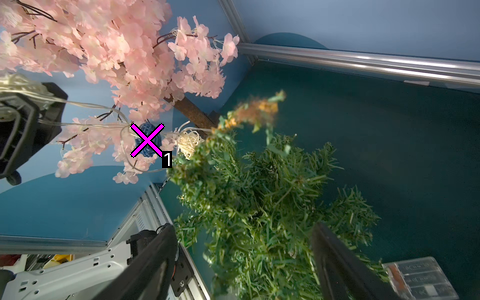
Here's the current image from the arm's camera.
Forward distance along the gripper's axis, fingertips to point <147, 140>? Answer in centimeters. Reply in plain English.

About 29.2 cm along the axis.

